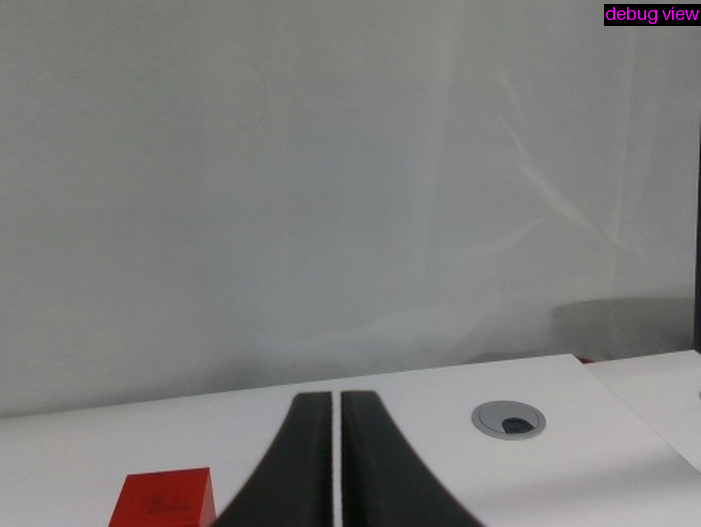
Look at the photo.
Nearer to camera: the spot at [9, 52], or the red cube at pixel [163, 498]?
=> red cube at pixel [163, 498]
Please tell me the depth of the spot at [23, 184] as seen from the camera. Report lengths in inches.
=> 20.6
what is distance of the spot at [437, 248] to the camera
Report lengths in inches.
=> 25.3
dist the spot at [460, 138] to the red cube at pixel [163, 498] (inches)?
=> 15.8
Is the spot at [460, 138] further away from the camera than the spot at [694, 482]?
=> Yes
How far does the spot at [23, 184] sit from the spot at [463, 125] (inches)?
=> 15.0
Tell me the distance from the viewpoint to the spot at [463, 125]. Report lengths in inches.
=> 24.0
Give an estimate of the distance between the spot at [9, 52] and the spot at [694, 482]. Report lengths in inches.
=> 22.8
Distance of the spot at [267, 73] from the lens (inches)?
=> 21.4
